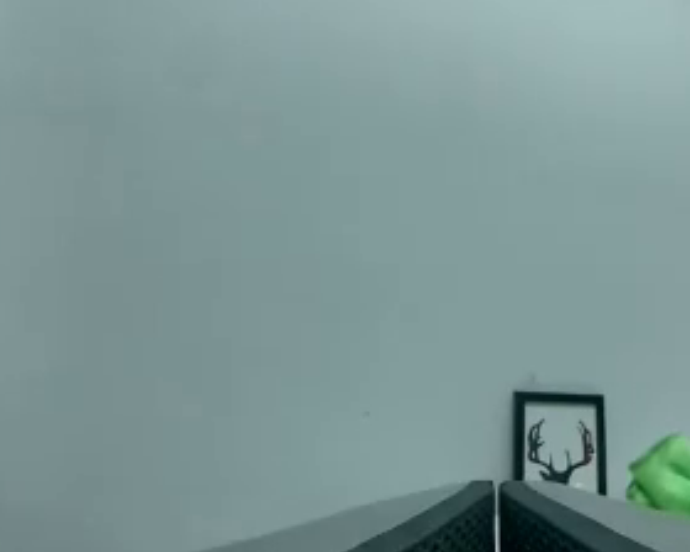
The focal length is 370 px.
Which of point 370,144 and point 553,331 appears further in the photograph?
point 370,144

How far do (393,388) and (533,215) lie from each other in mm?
337

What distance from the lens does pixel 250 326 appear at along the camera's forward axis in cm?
56.0

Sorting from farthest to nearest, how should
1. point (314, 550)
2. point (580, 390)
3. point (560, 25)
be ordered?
1. point (560, 25)
2. point (580, 390)
3. point (314, 550)

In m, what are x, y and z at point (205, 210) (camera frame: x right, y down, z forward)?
(-0.211, -0.097, 0.589)

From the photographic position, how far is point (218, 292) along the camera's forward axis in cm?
57.2

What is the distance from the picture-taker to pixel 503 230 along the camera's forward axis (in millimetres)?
520

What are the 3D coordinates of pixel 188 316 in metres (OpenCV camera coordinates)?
(-0.233, 0.057, 0.575)

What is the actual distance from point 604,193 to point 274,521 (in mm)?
737

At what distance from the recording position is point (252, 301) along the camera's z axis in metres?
0.56

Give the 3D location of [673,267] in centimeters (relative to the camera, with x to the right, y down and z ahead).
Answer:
(54.4, -2.5, 46.5)

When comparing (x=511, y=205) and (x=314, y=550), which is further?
(x=511, y=205)

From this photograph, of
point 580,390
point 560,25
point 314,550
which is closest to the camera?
point 314,550

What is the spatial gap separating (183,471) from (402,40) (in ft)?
2.48

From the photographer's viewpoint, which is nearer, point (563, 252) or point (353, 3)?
point (563, 252)

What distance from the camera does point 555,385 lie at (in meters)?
0.48

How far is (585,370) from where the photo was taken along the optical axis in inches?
18.82

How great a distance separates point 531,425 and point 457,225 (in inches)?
12.53

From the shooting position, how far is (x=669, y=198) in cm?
47.7

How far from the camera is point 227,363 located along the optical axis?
55.9 centimetres

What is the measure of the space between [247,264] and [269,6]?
0.45 meters

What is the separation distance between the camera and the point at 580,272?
49.5 cm

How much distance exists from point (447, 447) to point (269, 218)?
16.68 inches
